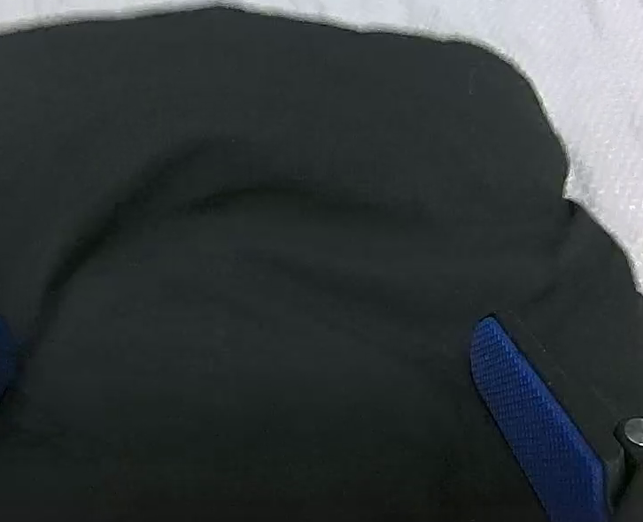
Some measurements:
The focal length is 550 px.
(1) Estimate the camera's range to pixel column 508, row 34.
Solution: 31 centimeters
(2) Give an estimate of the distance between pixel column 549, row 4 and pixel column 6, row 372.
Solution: 37 centimeters
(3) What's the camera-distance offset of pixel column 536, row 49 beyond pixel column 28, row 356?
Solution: 19 centimeters
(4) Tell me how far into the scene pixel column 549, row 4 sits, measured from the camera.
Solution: 32 centimeters
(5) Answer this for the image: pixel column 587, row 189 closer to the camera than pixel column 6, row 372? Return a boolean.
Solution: false
